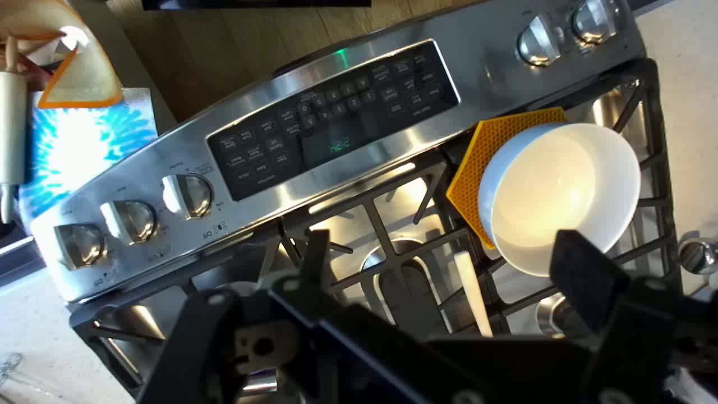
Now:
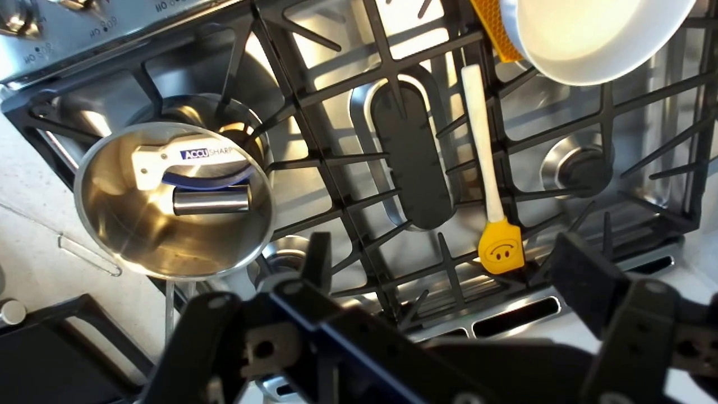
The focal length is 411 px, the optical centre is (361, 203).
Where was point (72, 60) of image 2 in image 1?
[132, 279]
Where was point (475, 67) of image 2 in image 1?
[465, 253]
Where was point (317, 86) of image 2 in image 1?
[337, 278]
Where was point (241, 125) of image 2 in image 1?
hidden
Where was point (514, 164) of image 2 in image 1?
[511, 323]
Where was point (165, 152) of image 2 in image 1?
hidden
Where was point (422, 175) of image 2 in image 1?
[429, 338]
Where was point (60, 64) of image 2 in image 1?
[123, 283]
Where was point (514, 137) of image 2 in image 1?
[508, 301]
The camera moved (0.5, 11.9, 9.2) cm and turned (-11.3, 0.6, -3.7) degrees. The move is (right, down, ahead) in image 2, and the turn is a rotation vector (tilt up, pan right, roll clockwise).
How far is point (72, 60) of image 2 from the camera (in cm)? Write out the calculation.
Match in image 1: (132, 279)
Lens distortion: small
With the camera's turn undone = (132, 279) rotated by (11.3, -0.6, 3.7) degrees = (128, 182)
Parallax in y = 182 - 60 = 122 px
Pixels from centre = 182 - 203 = -21 px
Depth = (focal length * move down - pixels from centre * move ahead) / parallax = (411 * 11.9 - (-21) * 9.2) / 122 = (4890.9 - (-193.2)) / 122 = 5084.1 / 122 = 41.7 cm
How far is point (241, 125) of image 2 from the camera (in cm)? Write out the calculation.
Match in image 1: hidden, so can't triangulate
Depth ≈ 44.9 cm
